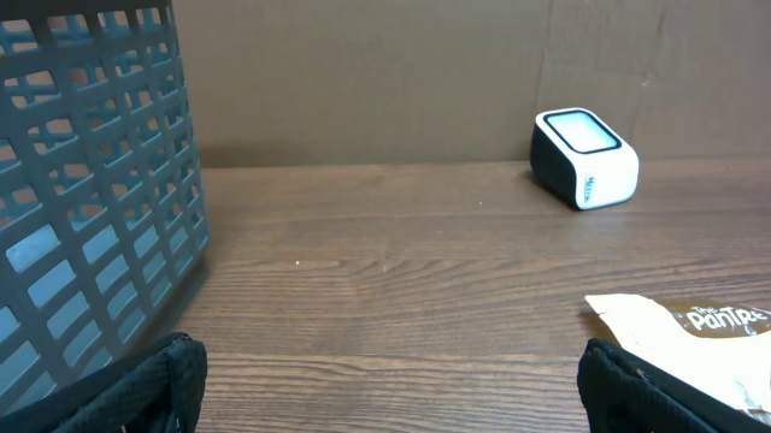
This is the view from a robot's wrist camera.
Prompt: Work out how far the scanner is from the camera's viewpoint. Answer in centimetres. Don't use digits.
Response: Forty-five centimetres.

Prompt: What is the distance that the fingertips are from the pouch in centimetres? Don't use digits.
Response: Twenty-seven centimetres.

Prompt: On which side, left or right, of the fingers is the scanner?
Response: Right.

